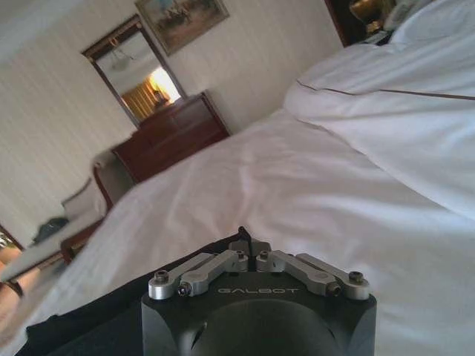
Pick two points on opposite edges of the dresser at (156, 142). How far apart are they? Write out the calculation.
True size ≈ 115.5 cm
Edges: (121, 161), (215, 112)
Size in the image = √((215 − 121)² + (161 − 112)²) = 106 px
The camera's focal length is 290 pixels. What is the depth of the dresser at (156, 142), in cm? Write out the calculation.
Depth = focal length × true size / size in the image = 290 × 115.5 / 106 = 316.0 cm
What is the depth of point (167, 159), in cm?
315.2
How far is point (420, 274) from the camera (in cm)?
31.2
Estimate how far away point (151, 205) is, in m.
1.120
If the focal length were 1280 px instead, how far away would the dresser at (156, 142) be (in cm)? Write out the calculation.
Depth = focal length × true size / size in the image = 1280 × 115.5 / 106 = 1394.7 cm
